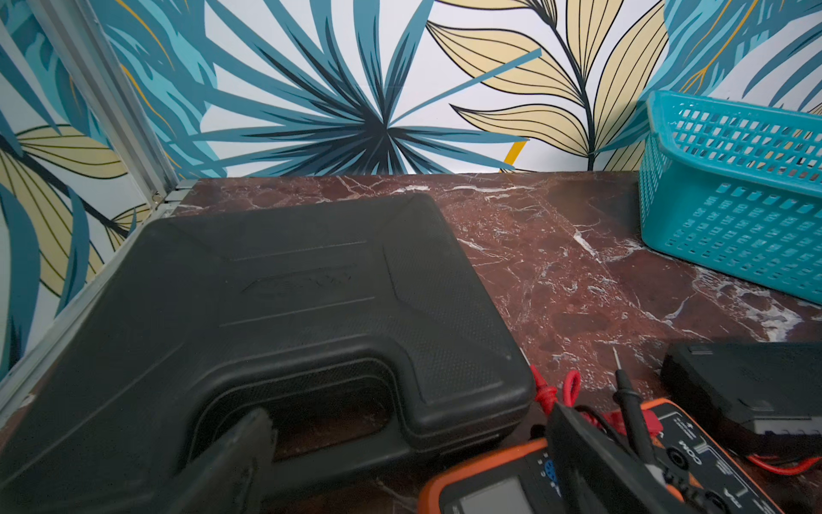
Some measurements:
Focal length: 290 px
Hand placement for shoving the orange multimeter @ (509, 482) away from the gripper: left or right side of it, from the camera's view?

Left.

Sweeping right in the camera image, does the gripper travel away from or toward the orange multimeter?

Toward.

